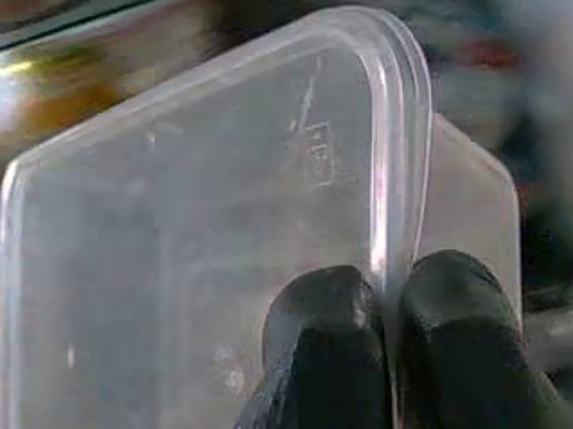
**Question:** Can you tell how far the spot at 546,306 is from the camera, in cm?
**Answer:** Estimated at 43.5 cm.

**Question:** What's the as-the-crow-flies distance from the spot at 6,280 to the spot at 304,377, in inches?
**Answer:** Roughly 5.9 in in a straight line.

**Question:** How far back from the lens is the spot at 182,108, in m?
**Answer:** Roughly 0.154 m.

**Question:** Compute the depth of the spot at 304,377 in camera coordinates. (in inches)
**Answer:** Somewhere near 2.7 in.

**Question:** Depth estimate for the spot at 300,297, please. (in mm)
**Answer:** About 86 mm.

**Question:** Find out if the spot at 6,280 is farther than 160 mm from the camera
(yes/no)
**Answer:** Yes

